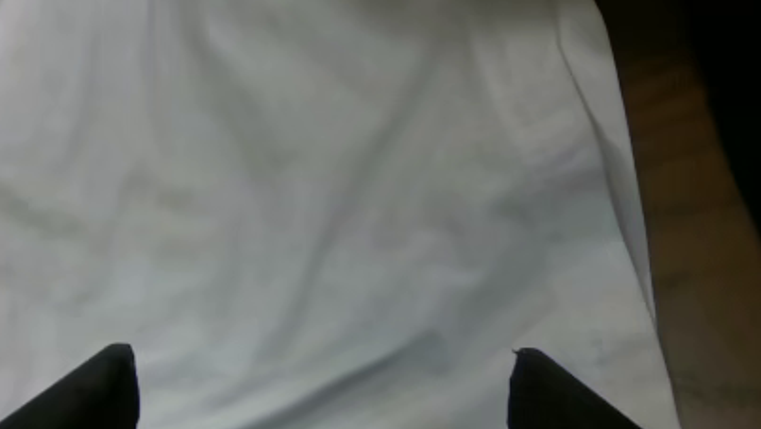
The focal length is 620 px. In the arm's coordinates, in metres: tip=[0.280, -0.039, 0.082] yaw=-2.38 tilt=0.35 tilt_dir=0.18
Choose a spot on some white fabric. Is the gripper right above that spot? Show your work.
White fabric: at (172, 91)
Going straight down, the gripper lands at: (418, 217)
Gap right in the picture ~ -0.081 m
Gap up in the picture ~ 0.034 m
Picture right, in the arm's axes = (cos(yaw), sin(yaw)) = (cos(-2.38), sin(-2.38)) = (-0.724, -0.690)
Picture up, in the arm's axes = (-sin(yaw), cos(yaw)) = (0.690, -0.724)
Move = gap right * picture right + gap up * picture up = -0.081 * (-0.724, -0.690) + 0.034 * (0.690, -0.724) = (0.082, 0.031) m
Goal = tip + move = (0.280, -0.039) + (0.082, 0.031) = (0.362, -0.008) m
Length of the move = sqrt(0.082**2 + 0.031**2) = 0.088 m
Lined up (within 0.02 m)? 0.088 >= 0.02, so no
